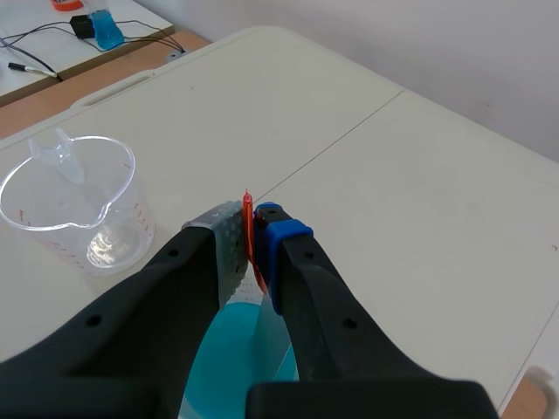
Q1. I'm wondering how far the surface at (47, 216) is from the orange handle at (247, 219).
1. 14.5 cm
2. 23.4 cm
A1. 2

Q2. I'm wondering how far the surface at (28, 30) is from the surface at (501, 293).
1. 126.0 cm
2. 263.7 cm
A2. 1

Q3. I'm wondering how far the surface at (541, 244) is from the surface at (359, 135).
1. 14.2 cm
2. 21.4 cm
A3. 2

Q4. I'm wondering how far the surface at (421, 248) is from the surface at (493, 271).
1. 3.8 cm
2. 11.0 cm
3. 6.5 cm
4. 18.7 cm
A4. 3

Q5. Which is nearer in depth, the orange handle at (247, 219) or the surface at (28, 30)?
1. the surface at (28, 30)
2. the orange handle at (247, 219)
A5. 2

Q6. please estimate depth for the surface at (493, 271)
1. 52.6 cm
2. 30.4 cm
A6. 2

